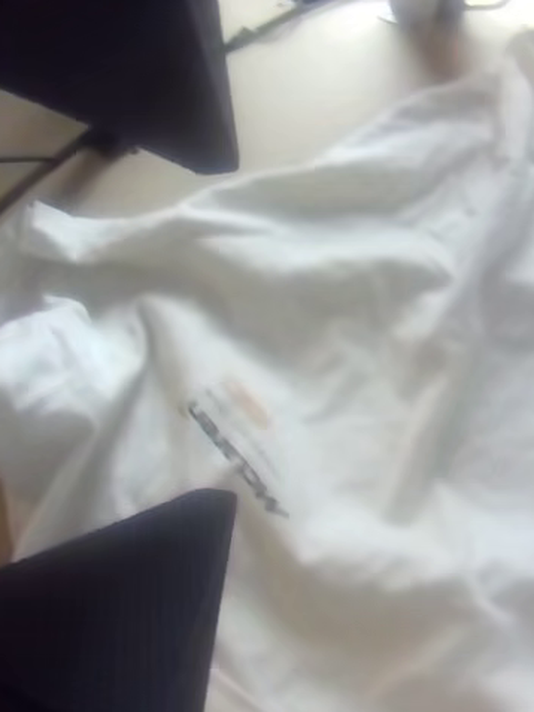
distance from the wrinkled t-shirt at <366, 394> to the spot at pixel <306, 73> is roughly 0.295 metres
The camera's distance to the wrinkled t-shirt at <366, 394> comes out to 0.276 metres.
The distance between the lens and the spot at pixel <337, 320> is 0.293 metres.
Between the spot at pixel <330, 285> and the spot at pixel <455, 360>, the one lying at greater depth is the spot at pixel <330, 285>.
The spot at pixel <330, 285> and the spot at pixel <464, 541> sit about 0.162 metres from each other.
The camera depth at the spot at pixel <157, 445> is 0.267 metres.
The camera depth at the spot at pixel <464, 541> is 0.228 metres.
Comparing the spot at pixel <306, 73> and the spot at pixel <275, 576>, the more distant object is the spot at pixel <306, 73>.
